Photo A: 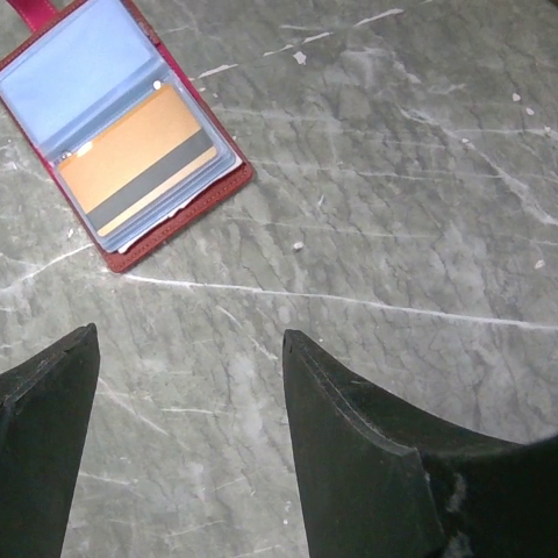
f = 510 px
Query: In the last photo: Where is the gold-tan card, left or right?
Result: left
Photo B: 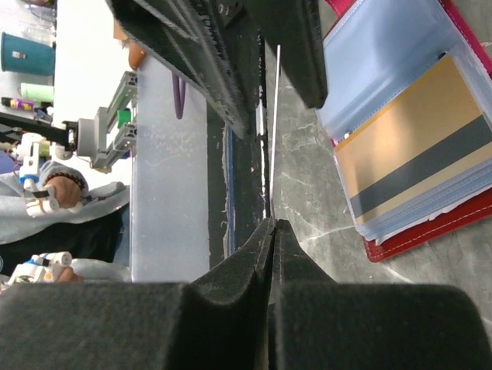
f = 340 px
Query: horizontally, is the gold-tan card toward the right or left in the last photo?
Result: right
